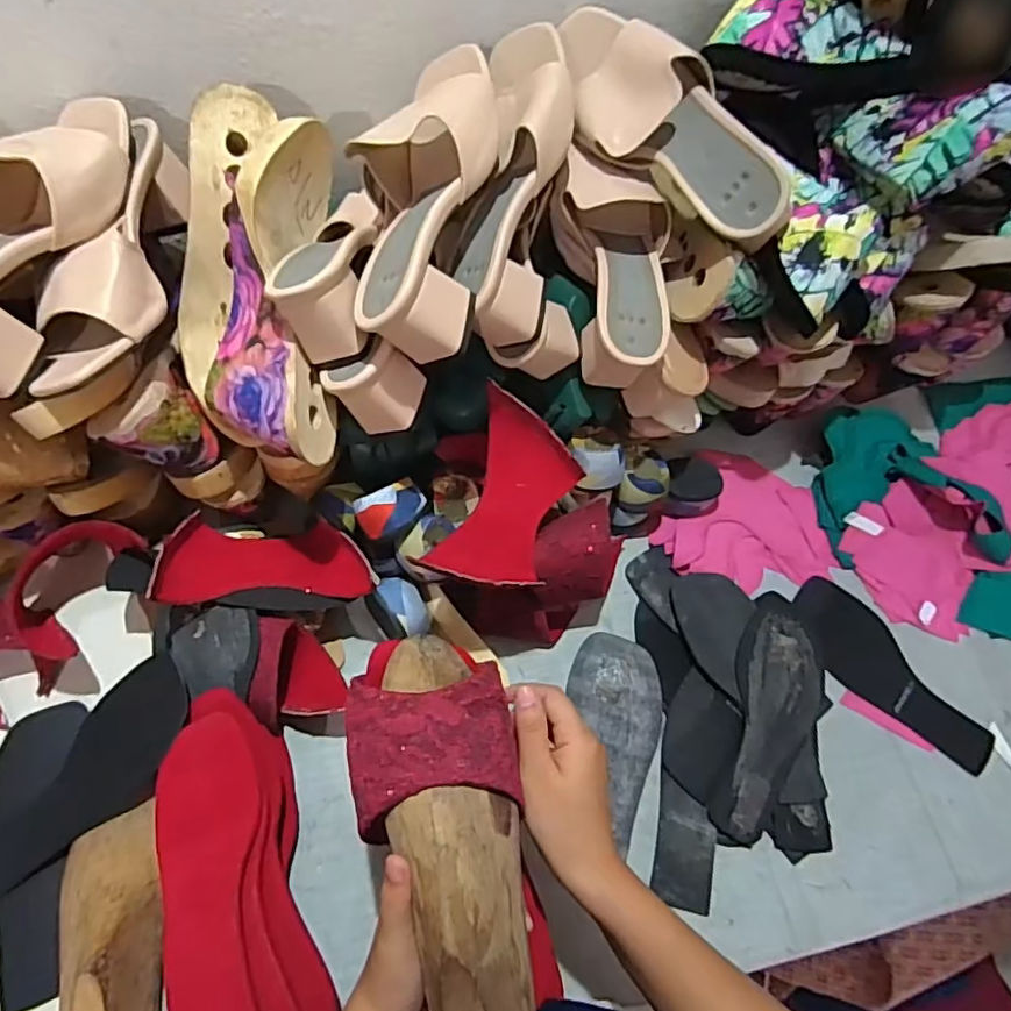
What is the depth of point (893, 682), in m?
0.607
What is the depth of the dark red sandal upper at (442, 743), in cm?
38.3
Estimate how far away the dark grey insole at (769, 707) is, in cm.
57.9
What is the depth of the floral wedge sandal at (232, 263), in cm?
48.3
